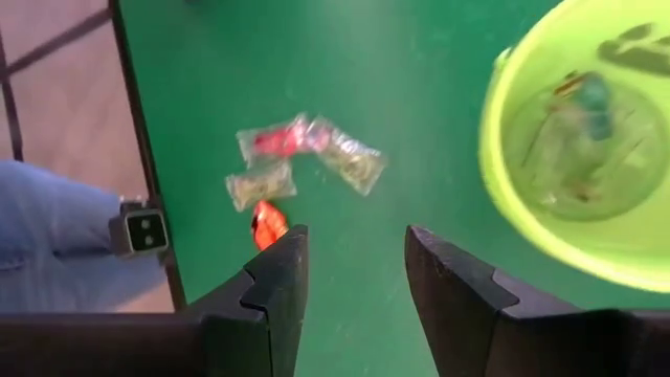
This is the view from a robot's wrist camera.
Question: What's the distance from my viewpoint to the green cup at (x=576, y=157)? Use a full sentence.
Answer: In this image, the depth of the green cup at (x=576, y=157) is roughly 24.3cm.

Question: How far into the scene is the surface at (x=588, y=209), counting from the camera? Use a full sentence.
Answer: Looking through the camera, the surface at (x=588, y=209) is about 24.4cm away.

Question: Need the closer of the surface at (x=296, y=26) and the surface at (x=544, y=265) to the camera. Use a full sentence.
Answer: For the surface at (x=296, y=26) versus the surface at (x=544, y=265), closer to the camera is the surface at (x=544, y=265).

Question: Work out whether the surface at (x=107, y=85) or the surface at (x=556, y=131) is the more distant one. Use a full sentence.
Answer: Between the surface at (x=107, y=85) and the surface at (x=556, y=131), the greater distance from the camera belongs to the surface at (x=107, y=85).

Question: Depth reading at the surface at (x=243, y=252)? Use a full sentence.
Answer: The distance from the camera to the surface at (x=243, y=252) is 34.8cm.

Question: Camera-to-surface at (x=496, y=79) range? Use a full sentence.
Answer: Relative to the camera, the surface at (x=496, y=79) sits at a depth of 16.9cm.

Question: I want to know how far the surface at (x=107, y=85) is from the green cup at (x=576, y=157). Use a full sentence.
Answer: The distance of the surface at (x=107, y=85) from the green cup at (x=576, y=157) is about 183.6cm.

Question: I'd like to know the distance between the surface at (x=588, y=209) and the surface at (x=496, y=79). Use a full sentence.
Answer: The direct distance between the surface at (x=588, y=209) and the surface at (x=496, y=79) works out to 14.6cm.

